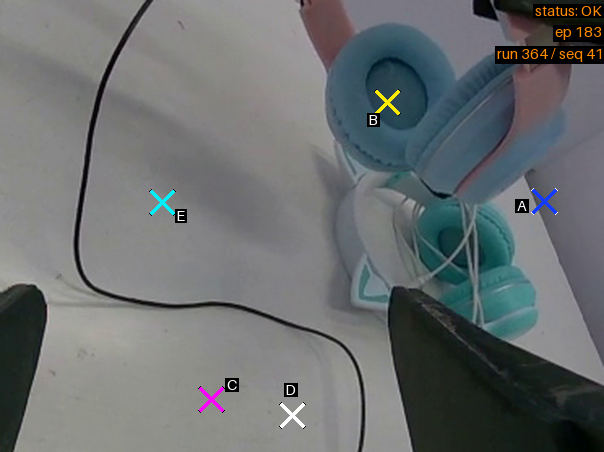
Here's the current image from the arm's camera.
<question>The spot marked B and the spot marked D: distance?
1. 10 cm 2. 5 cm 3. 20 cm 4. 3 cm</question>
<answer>3. 20 cm</answer>
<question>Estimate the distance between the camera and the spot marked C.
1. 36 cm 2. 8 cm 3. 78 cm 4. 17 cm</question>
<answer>1. 36 cm</answer>
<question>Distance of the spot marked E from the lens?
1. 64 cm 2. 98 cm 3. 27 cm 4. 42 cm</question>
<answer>4. 42 cm</answer>
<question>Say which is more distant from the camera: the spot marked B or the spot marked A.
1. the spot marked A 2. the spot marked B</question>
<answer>1. the spot marked A</answer>
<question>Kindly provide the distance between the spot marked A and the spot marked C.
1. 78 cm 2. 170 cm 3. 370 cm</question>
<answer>1. 78 cm</answer>
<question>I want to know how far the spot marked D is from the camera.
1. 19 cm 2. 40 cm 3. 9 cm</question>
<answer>2. 40 cm</answer>
